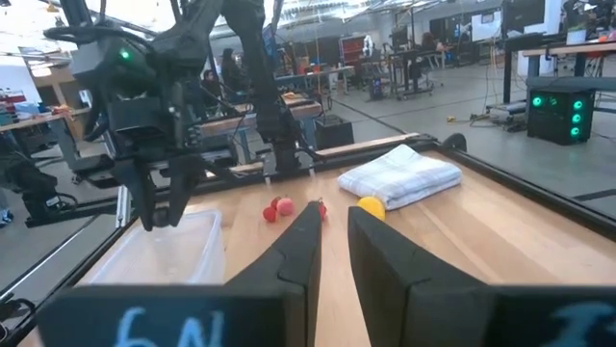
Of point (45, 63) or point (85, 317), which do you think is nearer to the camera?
point (85, 317)

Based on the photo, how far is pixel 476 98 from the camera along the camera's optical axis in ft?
15.062

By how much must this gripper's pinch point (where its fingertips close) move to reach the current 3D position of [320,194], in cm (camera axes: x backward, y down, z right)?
(-50.3, 2.3, 1.5)

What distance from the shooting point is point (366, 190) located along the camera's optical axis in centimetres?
53.1

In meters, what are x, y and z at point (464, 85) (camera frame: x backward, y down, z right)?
(-4.722, -1.334, 2.379)

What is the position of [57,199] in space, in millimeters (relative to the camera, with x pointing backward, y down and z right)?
(-727, 61, -591)

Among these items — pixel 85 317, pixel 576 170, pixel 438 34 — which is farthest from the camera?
pixel 438 34

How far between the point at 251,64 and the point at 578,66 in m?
3.954

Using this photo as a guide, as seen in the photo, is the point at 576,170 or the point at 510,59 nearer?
the point at 576,170

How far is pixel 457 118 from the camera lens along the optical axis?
4.015 metres

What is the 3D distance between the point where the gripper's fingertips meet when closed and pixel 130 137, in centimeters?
31.5

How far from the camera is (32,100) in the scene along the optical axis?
370.0 centimetres

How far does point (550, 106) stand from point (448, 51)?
203.9 cm

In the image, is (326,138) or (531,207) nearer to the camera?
(531,207)

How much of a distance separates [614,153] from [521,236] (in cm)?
306.8

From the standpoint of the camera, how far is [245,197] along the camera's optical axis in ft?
2.163

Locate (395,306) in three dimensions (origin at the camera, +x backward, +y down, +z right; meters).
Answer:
(-0.061, 0.026, 0.017)

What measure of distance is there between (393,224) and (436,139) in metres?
0.399

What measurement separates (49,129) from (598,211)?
15.007ft

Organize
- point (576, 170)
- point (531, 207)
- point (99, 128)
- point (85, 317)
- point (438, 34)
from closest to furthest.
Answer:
point (85, 317) < point (99, 128) < point (531, 207) < point (576, 170) < point (438, 34)

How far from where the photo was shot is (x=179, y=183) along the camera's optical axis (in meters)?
0.346

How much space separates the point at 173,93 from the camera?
0.356 m

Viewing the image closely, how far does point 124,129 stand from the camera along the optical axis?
1.077 feet

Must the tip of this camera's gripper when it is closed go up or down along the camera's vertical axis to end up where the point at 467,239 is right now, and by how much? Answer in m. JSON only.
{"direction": "down", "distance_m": 0.066}

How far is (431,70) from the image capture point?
4773mm

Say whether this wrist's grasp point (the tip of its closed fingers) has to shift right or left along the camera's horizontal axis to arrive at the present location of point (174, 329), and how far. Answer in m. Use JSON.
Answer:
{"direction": "left", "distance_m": 0.026}

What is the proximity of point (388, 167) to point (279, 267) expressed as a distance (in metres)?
0.552
